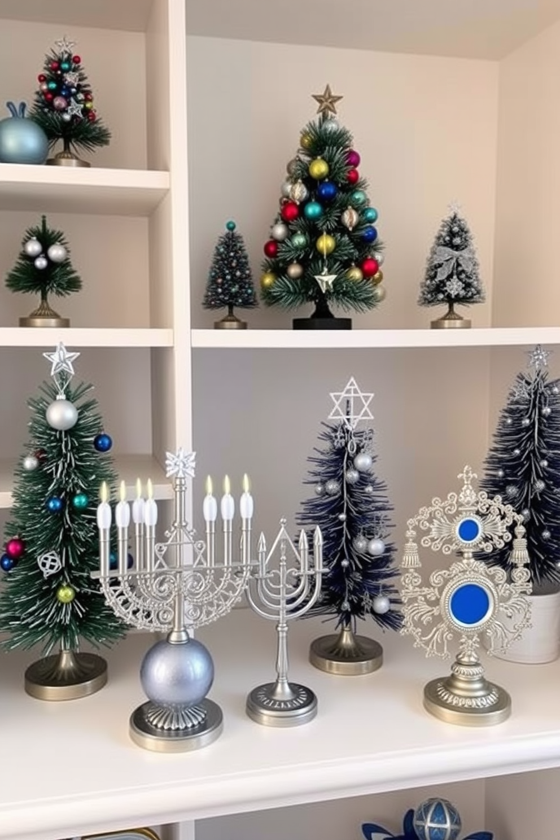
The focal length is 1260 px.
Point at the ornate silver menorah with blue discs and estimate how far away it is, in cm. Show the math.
Location: (467, 597)
Edges: (464, 723), (467, 466)
Apparent size = sqrt((467 - 464)**2 + (723 - 466)**2) = 257 px
Physical size ~ 26.7 cm
Distance = focal length * physical size / apparent size = 1260 * 26.7 / 257 = 130.9 cm
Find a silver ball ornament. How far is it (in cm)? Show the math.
Location: (177, 673)
Edges: (140, 681), (213, 666)
Apparent size = sqrt((213 - 140)**2 + (681 - 666)**2) = 75 px
Physical size ~ 7.3 cm
Distance = focal length * physical size / apparent size = 1260 * 7.3 / 75 = 122.6 cm
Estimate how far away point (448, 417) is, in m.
1.696
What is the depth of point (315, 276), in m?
1.425
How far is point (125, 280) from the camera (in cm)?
155.7
